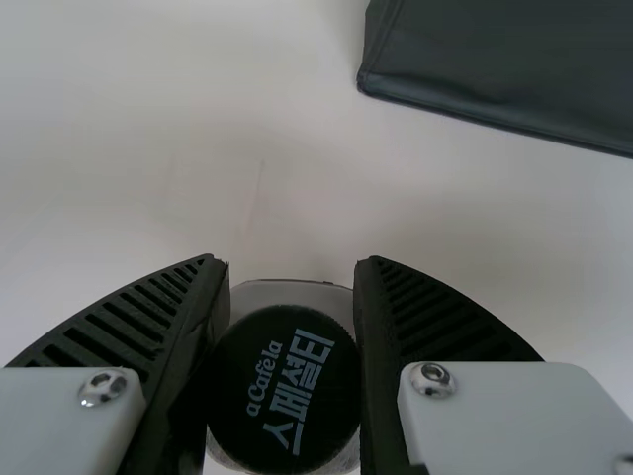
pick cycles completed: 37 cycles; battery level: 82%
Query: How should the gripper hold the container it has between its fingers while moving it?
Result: Upright, with a gentle, steady grip
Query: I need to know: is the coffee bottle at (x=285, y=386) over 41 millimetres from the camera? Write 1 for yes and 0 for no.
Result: 1
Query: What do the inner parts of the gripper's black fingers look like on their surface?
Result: They have a row of parallel ridges with slots between them.
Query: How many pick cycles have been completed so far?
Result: The robot has completed 37 pick cycles.
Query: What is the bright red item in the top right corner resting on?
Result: The item in the top right corner is black or very dark, not red, and it rests on a pale surface.
